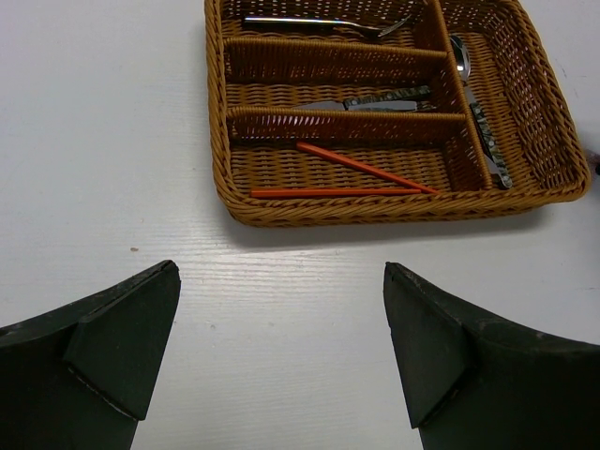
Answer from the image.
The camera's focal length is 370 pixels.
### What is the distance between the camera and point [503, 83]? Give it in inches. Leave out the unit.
18.9

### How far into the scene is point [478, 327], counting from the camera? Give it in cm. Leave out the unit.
8.0

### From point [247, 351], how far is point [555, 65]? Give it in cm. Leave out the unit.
58.2

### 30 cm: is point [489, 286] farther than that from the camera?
Yes

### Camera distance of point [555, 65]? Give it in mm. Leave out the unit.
528

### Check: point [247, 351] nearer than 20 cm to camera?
No

